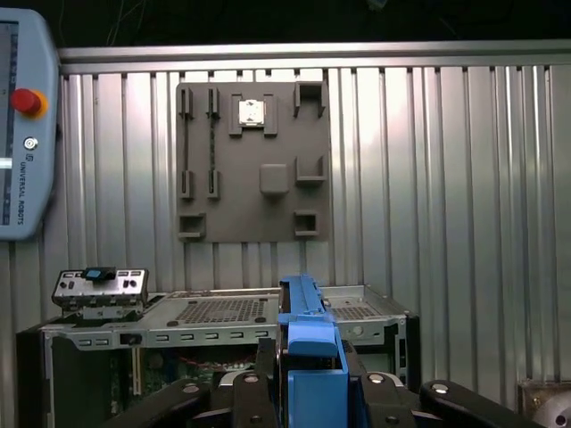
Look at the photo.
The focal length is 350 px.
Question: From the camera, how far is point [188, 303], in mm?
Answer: 406

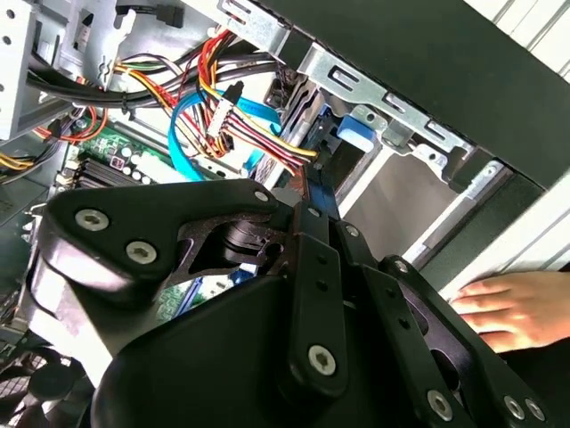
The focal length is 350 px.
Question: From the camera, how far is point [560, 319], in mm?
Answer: 375

